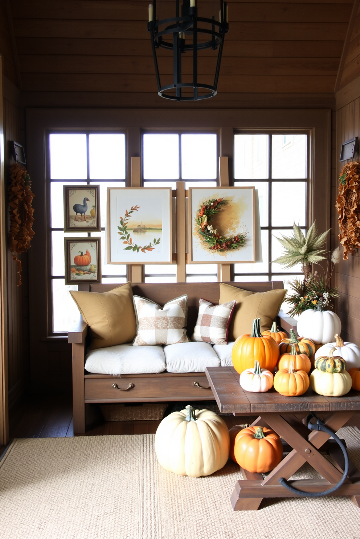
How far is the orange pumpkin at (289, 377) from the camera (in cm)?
209.6
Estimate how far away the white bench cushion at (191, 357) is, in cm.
303.5
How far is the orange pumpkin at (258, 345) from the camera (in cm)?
227.5
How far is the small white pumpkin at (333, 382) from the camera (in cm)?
210.0
